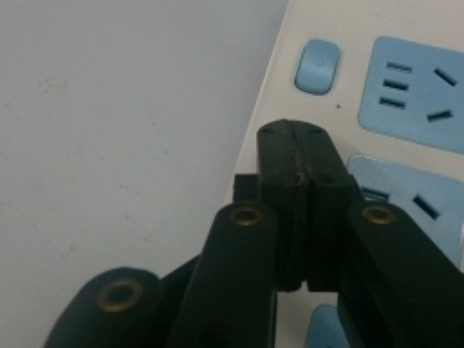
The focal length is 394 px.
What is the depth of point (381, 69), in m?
0.123
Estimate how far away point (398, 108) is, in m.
0.118
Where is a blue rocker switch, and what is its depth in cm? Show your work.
Pixel: (316, 65)
Opposite edges: (301, 62), (334, 71)
Size in pixels = sqrt((334 - 301)^2 + (71 - 62)^2) = 34 px
Actual size ≈ 1.1 cm
Distance from the camera = focal length * actual size / size in pixels = 394 * 1.1 / 34 = 12.7 cm
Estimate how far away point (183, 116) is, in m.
0.154
